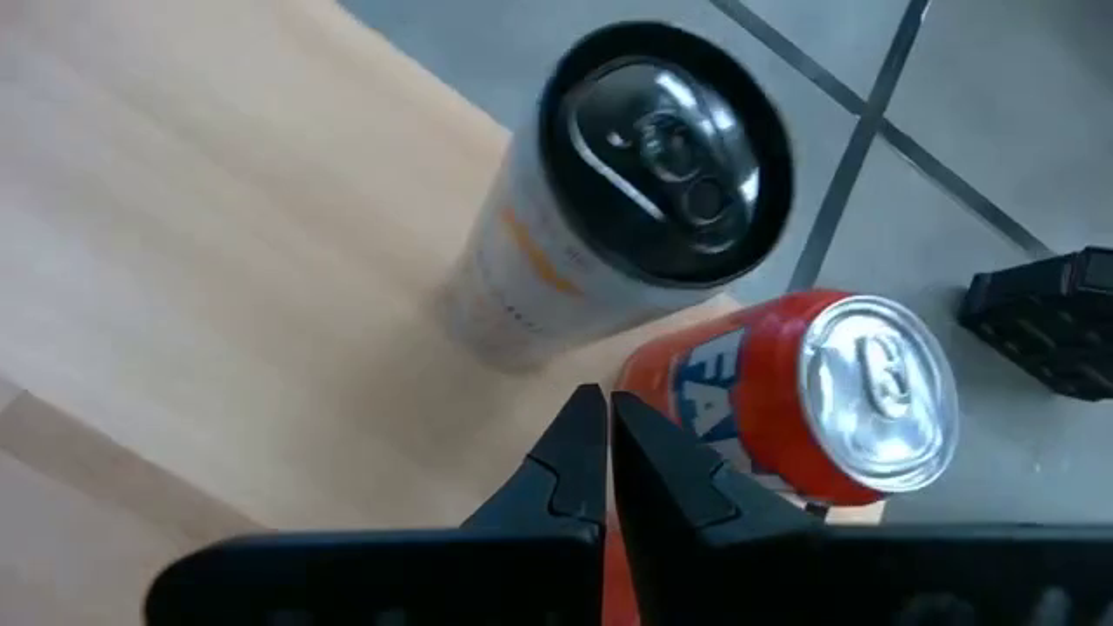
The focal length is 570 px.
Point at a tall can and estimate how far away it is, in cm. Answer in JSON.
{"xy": [806, 381], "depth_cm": 14.5}
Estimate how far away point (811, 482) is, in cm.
15.3
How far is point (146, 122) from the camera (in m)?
0.219
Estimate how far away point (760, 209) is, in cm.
11.0
